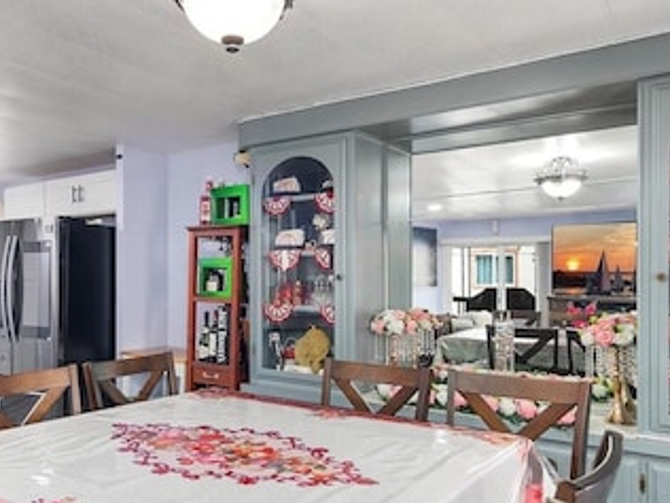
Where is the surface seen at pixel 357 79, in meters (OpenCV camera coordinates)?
(0.08, -0.76, 3.04)

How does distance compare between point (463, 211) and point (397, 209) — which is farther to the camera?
point (463, 211)

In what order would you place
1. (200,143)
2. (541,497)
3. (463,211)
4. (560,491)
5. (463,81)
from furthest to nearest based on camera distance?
(463,211) > (200,143) > (463,81) > (541,497) > (560,491)

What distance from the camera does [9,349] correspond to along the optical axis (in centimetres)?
456

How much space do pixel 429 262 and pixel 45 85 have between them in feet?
7.90

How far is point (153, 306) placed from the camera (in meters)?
4.44

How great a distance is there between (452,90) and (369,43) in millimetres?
587

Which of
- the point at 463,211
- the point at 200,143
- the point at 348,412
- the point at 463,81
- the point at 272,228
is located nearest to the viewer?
the point at 348,412

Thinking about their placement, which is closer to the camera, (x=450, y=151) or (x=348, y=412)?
(x=348, y=412)

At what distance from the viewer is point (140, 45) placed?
98.9 inches

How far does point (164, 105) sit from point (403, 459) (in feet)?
7.85

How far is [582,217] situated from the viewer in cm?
484

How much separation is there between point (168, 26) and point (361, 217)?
138 cm

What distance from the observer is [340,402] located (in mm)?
3184

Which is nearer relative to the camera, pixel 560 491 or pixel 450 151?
pixel 560 491

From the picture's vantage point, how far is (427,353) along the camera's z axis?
131 inches

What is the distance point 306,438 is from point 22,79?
216cm

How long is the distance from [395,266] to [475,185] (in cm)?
150

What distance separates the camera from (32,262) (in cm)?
457

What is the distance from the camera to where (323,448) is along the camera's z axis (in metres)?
1.69

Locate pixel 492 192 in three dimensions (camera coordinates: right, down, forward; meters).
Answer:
(1.14, -0.41, 4.98)

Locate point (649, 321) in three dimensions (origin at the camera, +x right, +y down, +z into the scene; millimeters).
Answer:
(1172, 280, 2554)

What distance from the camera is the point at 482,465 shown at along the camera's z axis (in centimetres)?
160
